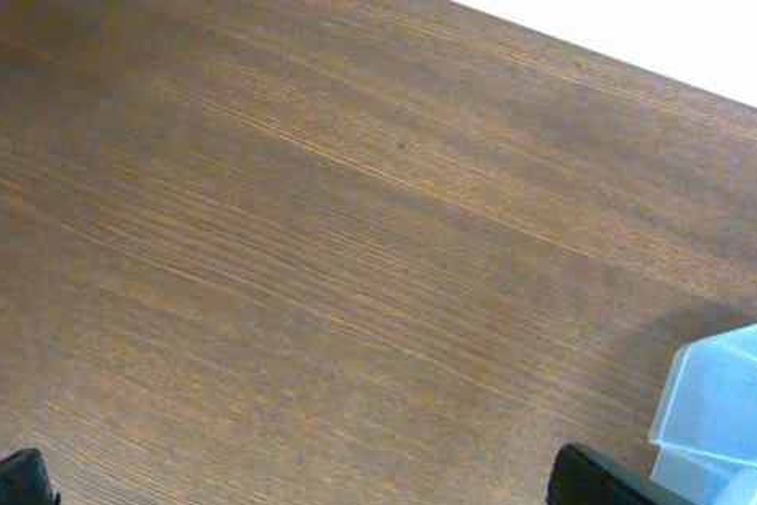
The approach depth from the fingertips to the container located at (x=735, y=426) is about 17 cm.
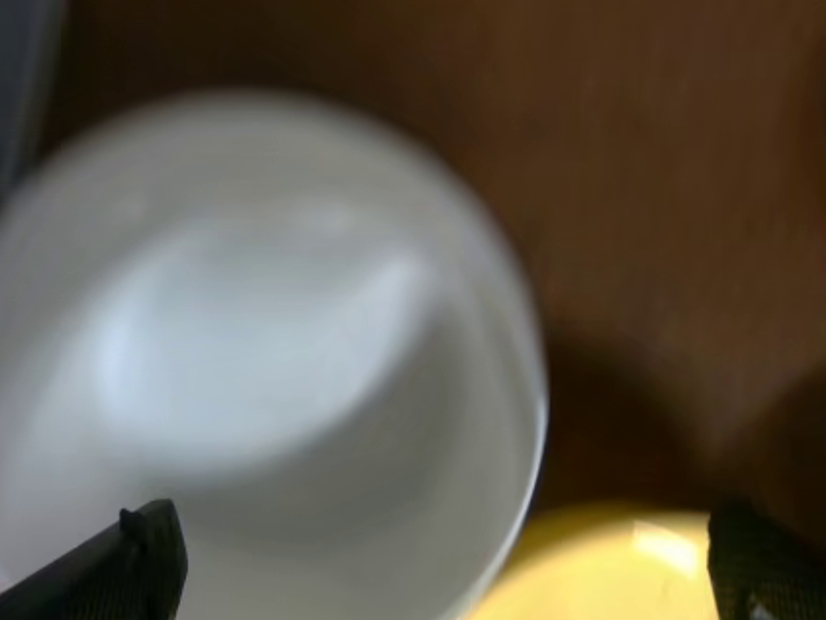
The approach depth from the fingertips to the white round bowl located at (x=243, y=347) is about 8 cm.
